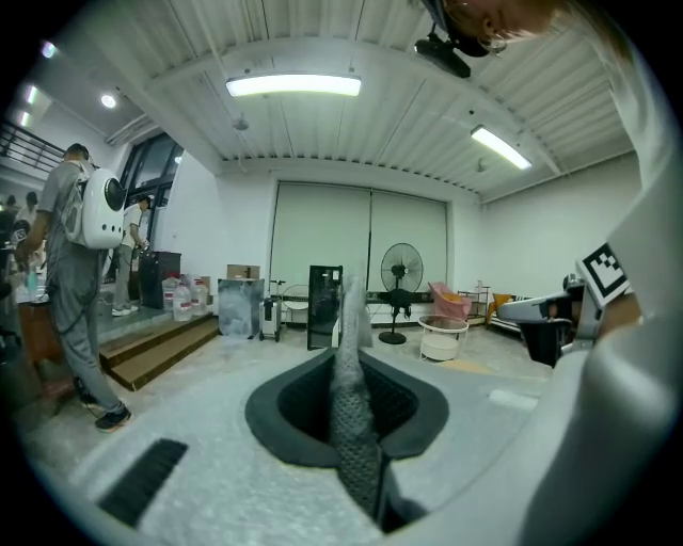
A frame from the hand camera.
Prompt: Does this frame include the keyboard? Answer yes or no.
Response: no

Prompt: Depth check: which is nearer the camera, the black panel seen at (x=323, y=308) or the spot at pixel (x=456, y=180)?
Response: black panel seen at (x=323, y=308)

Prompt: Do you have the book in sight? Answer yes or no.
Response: no

